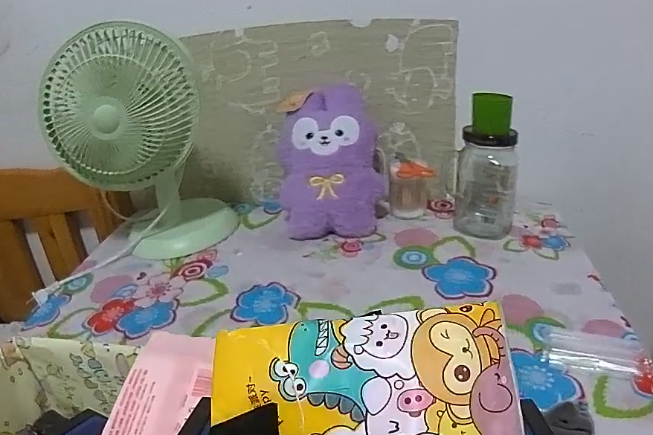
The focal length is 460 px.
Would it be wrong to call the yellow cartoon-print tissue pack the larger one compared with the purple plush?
yes
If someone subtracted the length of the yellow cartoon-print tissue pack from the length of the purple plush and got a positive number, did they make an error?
no
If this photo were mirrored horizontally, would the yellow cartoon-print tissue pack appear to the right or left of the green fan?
left
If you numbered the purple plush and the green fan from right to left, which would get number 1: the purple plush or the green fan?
the purple plush
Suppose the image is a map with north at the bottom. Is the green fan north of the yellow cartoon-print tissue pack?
no
